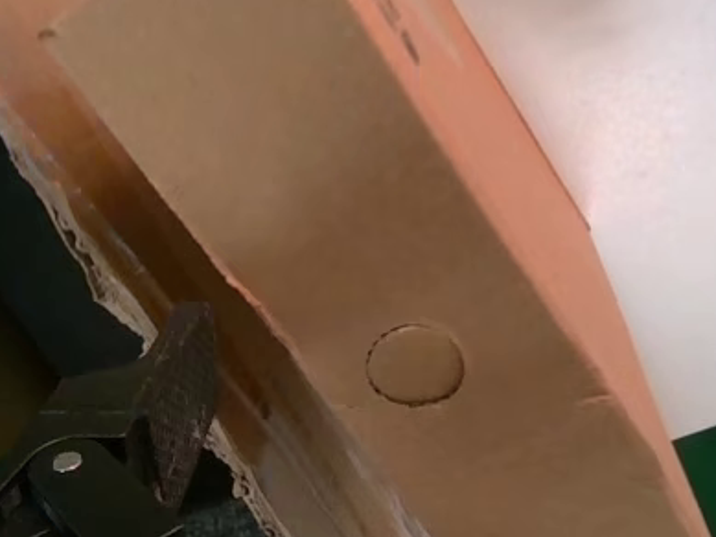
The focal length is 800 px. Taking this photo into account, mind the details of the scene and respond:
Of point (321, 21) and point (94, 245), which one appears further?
point (94, 245)

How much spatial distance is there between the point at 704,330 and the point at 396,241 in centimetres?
33.4

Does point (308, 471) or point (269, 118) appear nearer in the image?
point (269, 118)

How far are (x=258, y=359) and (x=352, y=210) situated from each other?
0.397 ft

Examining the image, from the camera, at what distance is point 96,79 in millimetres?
144

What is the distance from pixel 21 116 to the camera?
200 mm

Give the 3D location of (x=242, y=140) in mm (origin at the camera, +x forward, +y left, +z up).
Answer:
(144, 20, 23)

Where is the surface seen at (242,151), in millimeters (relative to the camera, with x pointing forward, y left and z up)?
(145, 20, 21)

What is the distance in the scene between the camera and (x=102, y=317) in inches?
20.41

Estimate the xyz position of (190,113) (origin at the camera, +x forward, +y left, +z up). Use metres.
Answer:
(0.144, 0.029, 0.027)

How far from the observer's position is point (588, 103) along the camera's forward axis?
38.0cm

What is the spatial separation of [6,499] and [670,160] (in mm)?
356

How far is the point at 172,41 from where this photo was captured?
139 millimetres

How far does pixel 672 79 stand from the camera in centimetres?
37.1

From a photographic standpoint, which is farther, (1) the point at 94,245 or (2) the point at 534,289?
(1) the point at 94,245

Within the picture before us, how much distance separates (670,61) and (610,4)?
0.04 meters

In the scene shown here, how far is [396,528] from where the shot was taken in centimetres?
30.6

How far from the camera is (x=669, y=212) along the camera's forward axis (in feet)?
1.31

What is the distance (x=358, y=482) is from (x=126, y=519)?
7.82 inches

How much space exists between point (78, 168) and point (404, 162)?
0.346 feet

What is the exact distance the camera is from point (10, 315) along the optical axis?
52.5 centimetres
